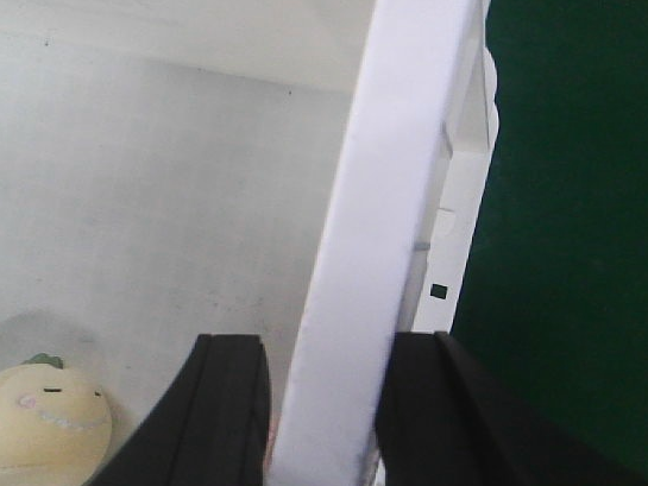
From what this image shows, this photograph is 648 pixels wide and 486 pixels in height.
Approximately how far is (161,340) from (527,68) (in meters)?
0.275

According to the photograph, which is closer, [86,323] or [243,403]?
[243,403]

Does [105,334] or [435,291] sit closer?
[435,291]

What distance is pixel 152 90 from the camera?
0.365 m

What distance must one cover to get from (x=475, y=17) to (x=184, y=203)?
28.7 centimetres

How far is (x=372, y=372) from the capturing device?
0.303ft

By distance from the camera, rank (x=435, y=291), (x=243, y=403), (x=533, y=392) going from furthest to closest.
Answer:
(x=533, y=392) > (x=435, y=291) > (x=243, y=403)

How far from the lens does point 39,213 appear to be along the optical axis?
38.2 cm

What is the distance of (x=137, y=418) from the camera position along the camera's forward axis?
1.188ft

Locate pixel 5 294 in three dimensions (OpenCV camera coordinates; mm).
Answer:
(-206, 33, 384)

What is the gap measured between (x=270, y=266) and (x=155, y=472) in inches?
10.88

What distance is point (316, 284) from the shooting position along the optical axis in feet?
0.300

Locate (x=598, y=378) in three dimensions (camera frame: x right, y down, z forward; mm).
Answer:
(153, 76, 337)

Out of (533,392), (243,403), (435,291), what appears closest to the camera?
(243,403)

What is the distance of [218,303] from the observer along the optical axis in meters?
0.356

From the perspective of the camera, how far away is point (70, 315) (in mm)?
374

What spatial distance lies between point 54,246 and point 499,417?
0.358 m

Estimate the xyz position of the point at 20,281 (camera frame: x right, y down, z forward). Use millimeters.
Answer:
(-195, 24, 383)

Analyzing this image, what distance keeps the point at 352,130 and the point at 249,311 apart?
10.73 inches

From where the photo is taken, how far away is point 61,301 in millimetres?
376

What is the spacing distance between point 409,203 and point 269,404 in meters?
0.045

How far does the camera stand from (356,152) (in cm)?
9.1

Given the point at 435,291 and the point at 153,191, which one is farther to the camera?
the point at 153,191
